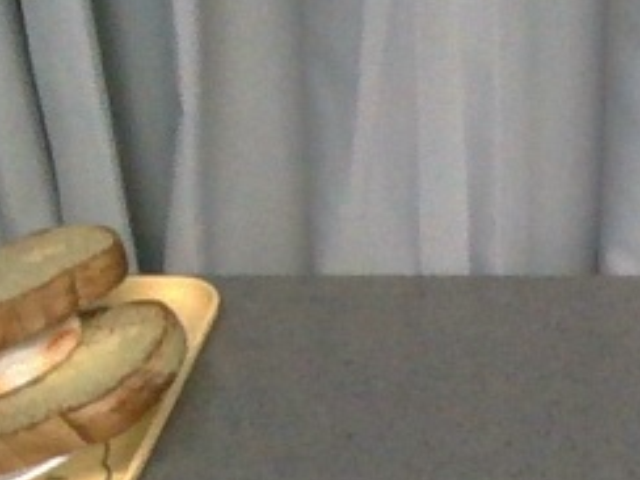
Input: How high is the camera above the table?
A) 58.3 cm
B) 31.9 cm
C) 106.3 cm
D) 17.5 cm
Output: B
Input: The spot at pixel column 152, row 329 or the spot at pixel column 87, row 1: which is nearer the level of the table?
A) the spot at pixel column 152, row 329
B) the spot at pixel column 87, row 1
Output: A
